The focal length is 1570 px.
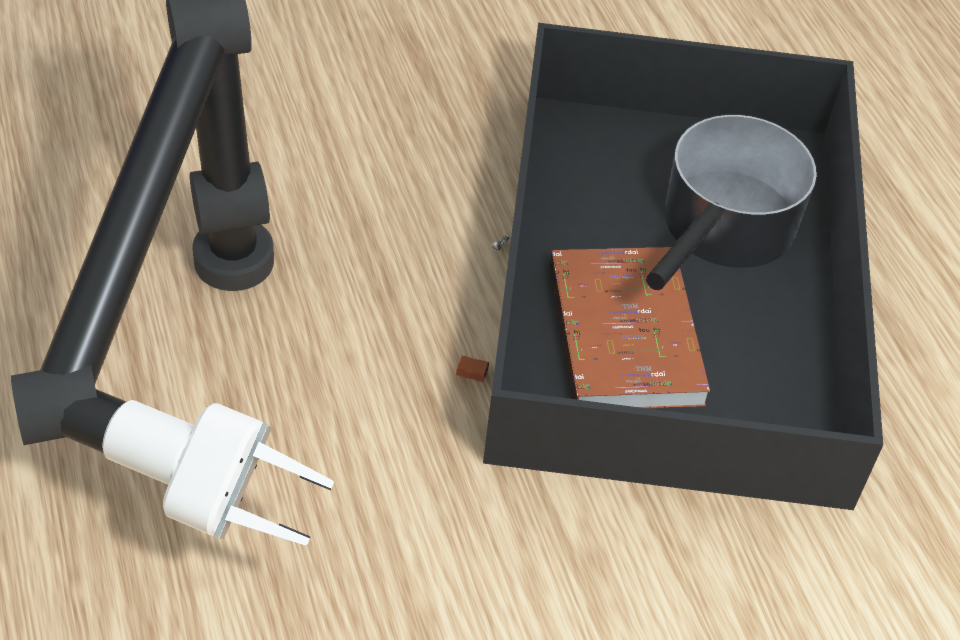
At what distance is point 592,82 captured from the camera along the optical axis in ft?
6.686

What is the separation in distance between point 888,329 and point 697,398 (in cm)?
27.4

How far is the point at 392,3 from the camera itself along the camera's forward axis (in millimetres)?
2177

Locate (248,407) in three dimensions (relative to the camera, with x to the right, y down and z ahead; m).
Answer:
(-0.252, 0.095, 1.712)

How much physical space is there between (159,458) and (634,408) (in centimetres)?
47.5

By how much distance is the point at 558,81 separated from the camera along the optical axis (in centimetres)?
204.2

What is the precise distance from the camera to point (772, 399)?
1767 millimetres

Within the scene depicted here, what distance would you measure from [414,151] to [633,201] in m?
0.284

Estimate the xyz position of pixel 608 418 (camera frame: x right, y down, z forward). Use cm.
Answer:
(13.1, 10.1, 160.4)

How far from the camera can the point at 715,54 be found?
6.504ft

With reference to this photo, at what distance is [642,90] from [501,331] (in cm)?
53.1

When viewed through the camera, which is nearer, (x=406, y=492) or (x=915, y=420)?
(x=406, y=492)

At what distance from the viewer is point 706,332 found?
1825mm

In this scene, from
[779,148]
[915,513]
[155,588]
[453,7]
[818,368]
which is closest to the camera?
[155,588]

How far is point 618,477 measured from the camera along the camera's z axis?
1680mm

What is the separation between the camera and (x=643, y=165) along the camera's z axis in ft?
6.557

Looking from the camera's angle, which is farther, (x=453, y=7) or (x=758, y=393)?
(x=453, y=7)
